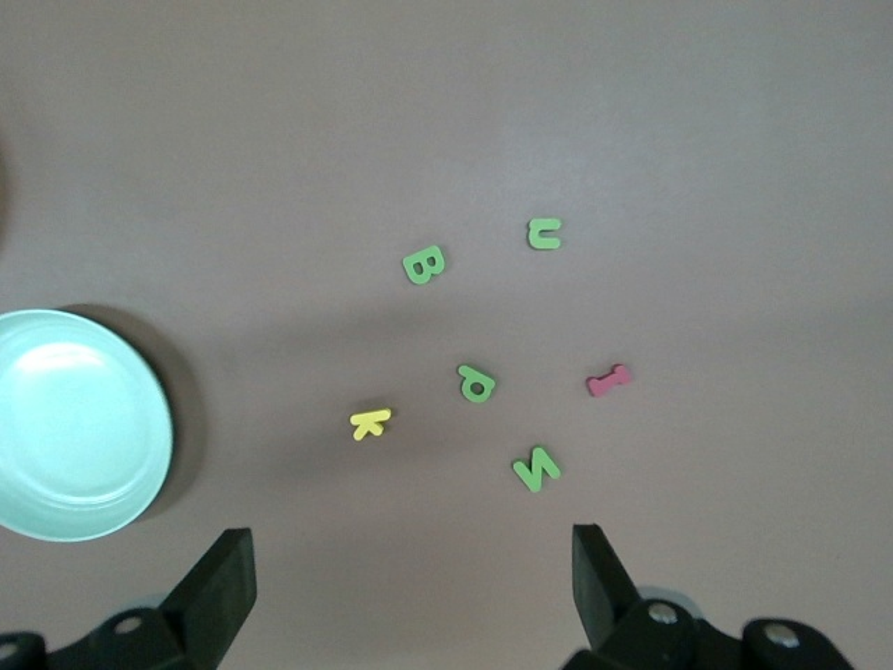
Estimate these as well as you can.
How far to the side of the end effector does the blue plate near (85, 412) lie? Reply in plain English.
For the fingers to line up with the blue plate near (85, 412), the hand should shift 29.6 centimetres to the left.
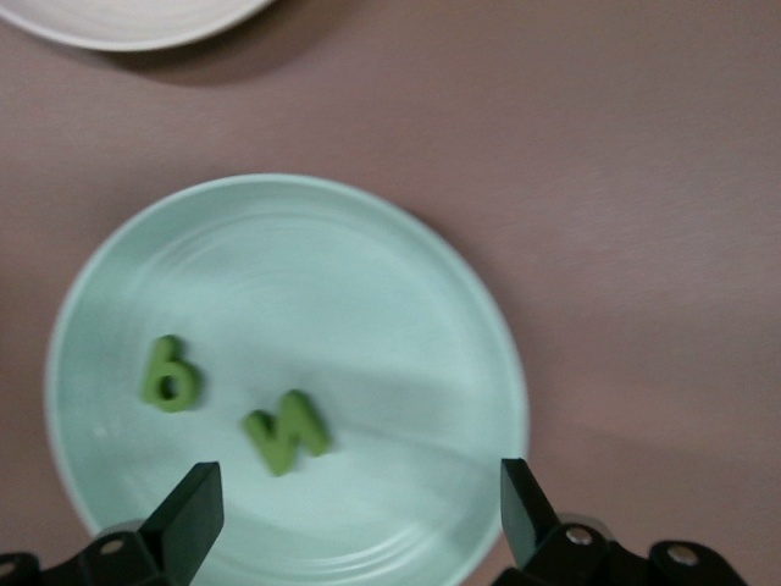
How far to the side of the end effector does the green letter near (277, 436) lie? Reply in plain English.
For the fingers to line up with the green letter near (277, 436), the hand should shift 3.9 centimetres to the left.
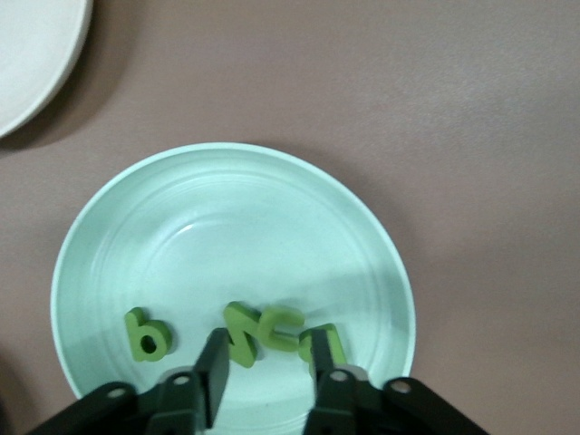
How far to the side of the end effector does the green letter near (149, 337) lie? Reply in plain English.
For the fingers to line up with the green letter near (149, 337), the hand should shift 7.6 centimetres to the left.
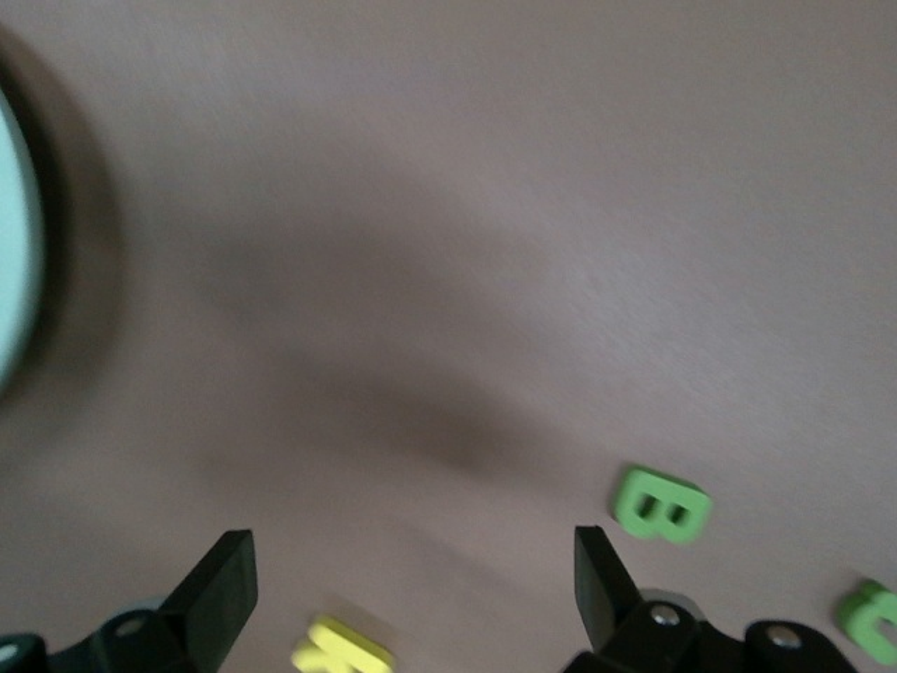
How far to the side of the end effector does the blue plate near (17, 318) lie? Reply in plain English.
For the fingers to line up with the blue plate near (17, 318), the hand should shift 14.7 centimetres to the left.
